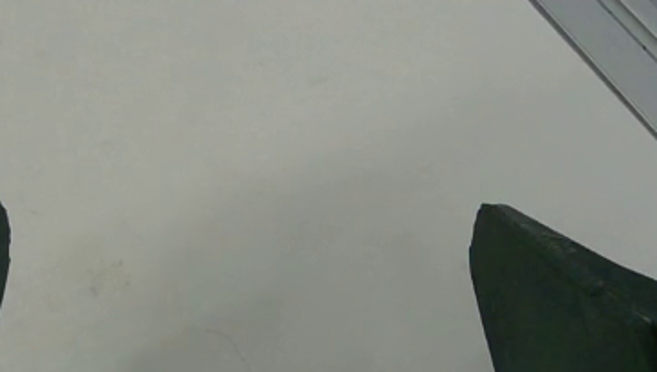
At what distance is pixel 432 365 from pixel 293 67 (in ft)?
0.365

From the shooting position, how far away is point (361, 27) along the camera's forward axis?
287 mm

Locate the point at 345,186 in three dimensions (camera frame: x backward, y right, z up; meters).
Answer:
(-0.256, 0.005, 0.000)

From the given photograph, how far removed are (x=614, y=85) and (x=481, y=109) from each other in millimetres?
59

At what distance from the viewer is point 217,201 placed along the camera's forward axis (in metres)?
0.251

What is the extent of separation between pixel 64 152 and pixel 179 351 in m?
0.078

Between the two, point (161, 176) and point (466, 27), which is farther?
point (466, 27)

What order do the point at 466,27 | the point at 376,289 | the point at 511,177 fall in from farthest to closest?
the point at 466,27, the point at 511,177, the point at 376,289

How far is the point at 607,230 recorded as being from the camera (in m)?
0.256

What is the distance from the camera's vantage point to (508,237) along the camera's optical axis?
0.134m

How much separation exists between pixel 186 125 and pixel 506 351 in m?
0.156

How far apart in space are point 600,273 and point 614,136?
6.94 inches

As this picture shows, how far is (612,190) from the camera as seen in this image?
0.862 ft

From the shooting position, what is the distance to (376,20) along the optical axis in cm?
28.9

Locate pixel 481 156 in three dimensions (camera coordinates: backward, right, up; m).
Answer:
(-0.265, 0.050, 0.010)

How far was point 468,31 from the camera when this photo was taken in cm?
28.9

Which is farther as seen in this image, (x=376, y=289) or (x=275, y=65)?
(x=275, y=65)

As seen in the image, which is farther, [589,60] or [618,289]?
[589,60]

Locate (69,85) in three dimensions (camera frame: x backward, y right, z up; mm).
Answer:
(-266, -91, 35)

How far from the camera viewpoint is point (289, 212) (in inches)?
9.87

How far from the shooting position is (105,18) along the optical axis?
0.922 ft

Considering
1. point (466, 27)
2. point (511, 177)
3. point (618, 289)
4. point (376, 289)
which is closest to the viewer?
point (618, 289)
